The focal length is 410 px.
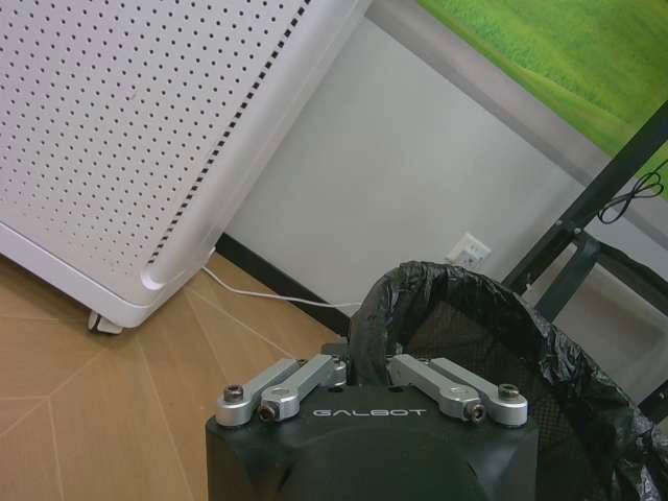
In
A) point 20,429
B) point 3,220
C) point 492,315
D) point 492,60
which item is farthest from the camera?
point 492,60

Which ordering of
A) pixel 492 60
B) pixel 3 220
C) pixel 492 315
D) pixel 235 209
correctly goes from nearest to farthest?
pixel 492 315, pixel 3 220, pixel 235 209, pixel 492 60

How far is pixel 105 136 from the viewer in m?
0.519

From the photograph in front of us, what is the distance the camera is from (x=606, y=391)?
0.259 meters

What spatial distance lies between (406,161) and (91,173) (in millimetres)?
702

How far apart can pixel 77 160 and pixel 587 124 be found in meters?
1.042

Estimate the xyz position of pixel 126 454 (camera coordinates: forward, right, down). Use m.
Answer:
(0.517, -0.265, 0.251)

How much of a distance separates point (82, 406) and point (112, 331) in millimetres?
128

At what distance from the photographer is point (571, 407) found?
26.9cm

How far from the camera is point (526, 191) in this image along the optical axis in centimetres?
101.8

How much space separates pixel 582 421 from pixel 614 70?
3.188 ft

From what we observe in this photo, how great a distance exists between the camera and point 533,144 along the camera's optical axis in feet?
3.232

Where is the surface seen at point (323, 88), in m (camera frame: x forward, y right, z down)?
(0.980, -0.031, -0.402)

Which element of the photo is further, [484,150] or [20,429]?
[484,150]

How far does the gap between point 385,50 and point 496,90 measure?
0.899 ft

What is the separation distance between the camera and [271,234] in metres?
1.095

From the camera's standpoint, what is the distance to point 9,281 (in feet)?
2.009

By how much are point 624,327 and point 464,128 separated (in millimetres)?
692

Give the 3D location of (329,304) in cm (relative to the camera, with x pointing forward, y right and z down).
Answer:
(113.9, -1.9, 13.2)

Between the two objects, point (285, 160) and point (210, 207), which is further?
point (285, 160)

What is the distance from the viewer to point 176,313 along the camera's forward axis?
80.8cm

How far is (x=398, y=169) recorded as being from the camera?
1.025 metres

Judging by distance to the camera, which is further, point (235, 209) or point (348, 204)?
point (348, 204)
